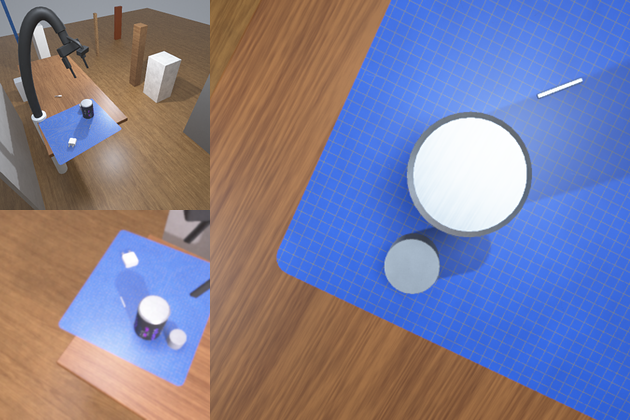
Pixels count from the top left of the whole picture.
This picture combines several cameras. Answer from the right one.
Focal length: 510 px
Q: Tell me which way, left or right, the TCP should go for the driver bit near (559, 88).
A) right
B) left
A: A)
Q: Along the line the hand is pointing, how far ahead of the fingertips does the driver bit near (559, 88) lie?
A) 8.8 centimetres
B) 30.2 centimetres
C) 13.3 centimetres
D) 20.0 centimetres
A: B)
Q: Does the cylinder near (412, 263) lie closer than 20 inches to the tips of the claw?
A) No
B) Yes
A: B)
